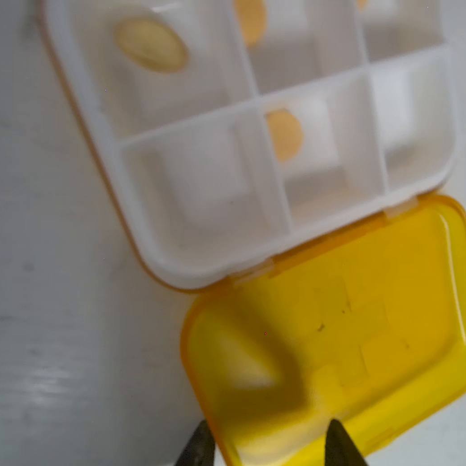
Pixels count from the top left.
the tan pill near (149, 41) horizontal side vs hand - left
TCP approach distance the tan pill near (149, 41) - 2.4 cm
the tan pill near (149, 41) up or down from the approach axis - up
